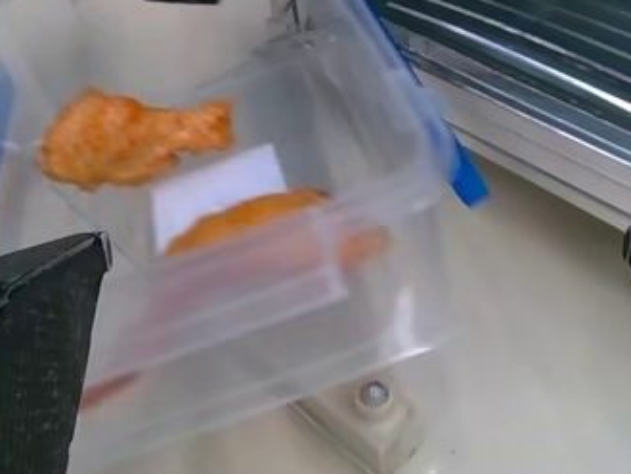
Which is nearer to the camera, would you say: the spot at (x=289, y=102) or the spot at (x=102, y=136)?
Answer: The spot at (x=102, y=136).
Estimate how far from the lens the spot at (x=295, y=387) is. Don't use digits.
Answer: Two hundred forty-four millimetres.
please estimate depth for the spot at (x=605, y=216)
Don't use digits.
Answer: Two hundred eighty-four millimetres.
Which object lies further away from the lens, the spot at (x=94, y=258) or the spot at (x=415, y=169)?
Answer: The spot at (x=415, y=169).
